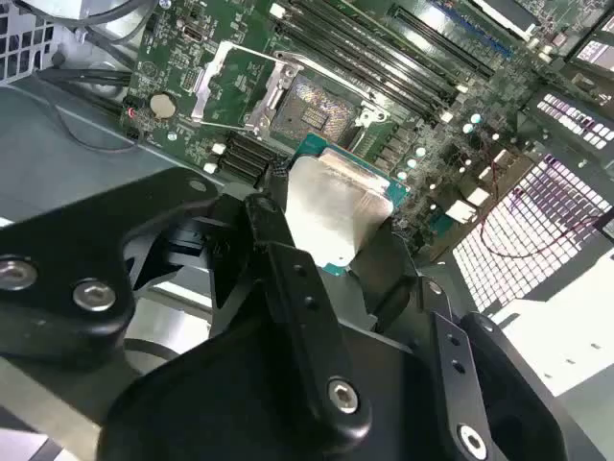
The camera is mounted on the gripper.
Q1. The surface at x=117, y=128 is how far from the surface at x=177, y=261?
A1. 27.4cm

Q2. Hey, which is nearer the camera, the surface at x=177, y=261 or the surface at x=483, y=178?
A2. the surface at x=177, y=261

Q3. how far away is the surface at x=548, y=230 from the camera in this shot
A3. 26.1cm

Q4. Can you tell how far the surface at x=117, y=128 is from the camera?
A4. 32.5cm

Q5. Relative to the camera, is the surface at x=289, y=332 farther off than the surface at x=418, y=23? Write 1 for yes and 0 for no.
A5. 0

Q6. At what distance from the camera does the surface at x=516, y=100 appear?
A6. 30.2cm

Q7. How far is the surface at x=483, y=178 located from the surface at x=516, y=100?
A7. 6.6cm

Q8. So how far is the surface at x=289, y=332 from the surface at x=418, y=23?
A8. 27.0cm

